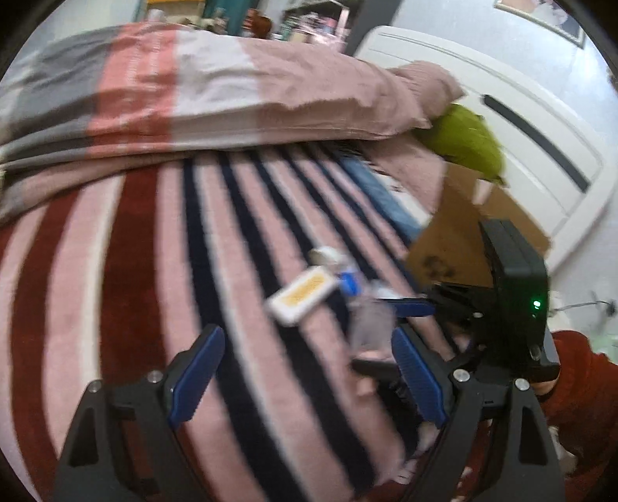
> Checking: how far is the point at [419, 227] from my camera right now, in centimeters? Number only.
45.7
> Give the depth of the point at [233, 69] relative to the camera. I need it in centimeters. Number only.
34.6
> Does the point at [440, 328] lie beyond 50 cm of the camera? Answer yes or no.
no
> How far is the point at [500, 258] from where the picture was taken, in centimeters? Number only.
11.1
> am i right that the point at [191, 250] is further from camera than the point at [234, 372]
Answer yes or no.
yes
